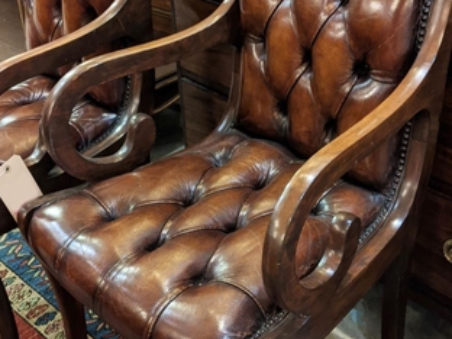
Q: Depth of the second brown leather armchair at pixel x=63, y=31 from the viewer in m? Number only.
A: 1.73
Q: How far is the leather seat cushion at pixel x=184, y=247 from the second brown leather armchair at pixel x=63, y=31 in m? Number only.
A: 0.57
